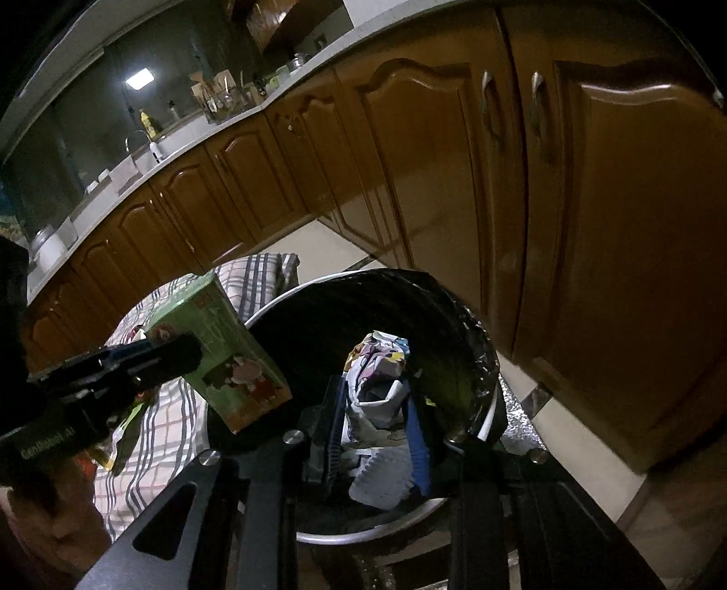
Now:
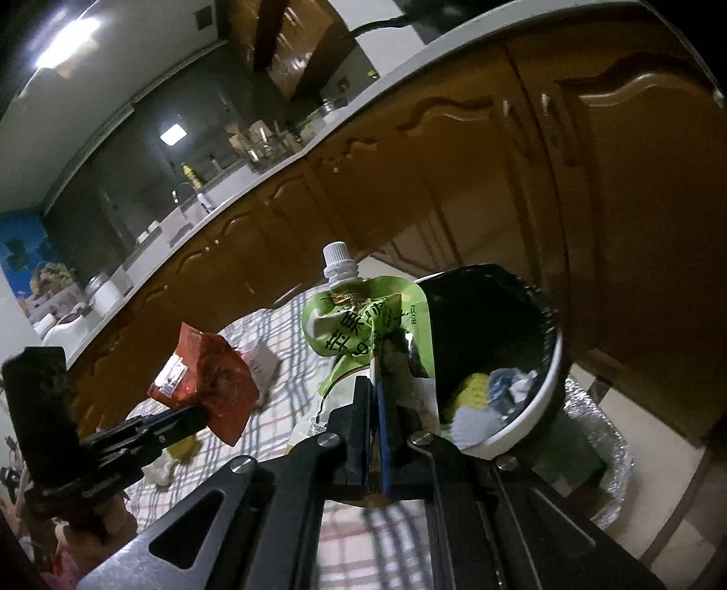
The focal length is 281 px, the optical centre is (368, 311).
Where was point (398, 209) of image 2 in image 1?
[347, 176]
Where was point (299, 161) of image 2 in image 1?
[256, 116]
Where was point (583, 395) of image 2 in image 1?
[519, 412]
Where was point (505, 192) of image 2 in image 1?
[466, 175]
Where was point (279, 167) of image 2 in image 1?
[234, 120]
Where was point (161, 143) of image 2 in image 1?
[124, 88]
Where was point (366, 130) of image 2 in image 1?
[326, 88]
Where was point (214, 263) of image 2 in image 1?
[158, 217]
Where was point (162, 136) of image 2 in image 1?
[128, 81]
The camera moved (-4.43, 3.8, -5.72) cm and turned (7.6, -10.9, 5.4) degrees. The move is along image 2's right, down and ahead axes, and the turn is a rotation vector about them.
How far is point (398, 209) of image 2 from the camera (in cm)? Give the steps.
Match in image 1: (347, 176)
Lens distortion: too large to triangulate
Depth ≈ 94.3 cm
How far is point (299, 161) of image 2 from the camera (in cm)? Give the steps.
Match in image 1: (256, 116)
Lens distortion: too large to triangulate
Depth ≈ 139.1 cm
